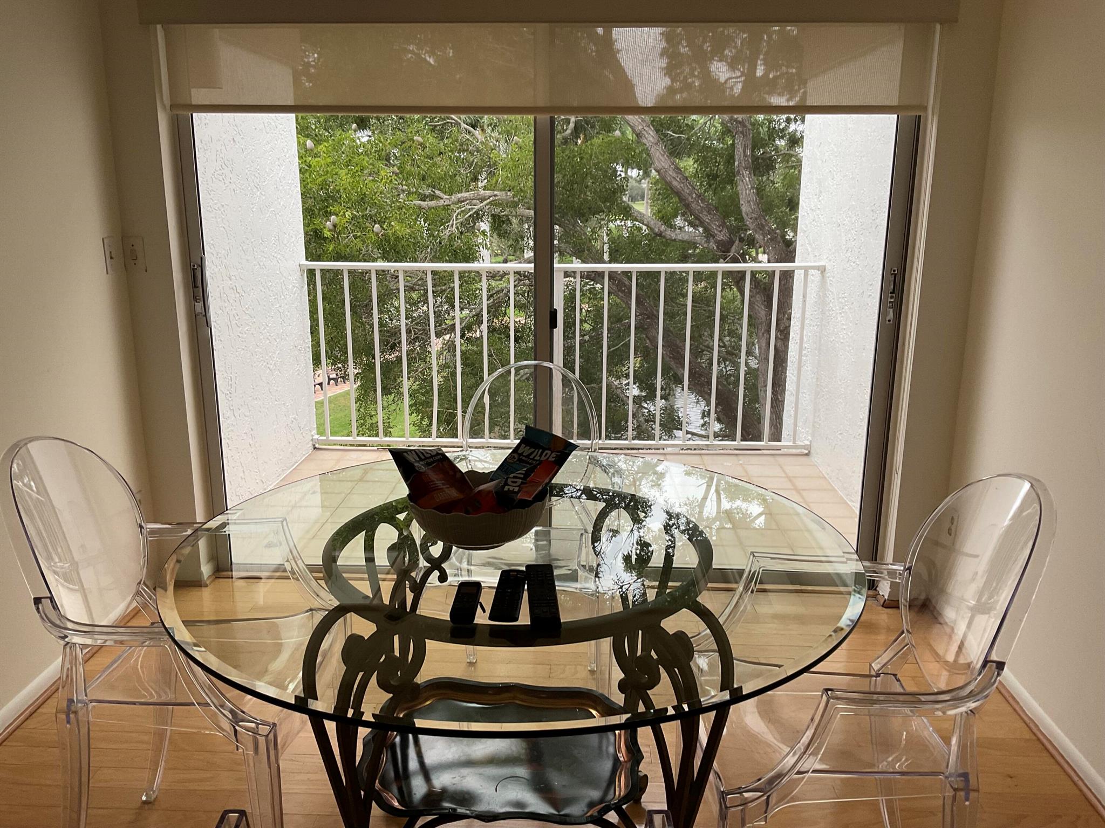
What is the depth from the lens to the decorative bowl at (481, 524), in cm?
185.6
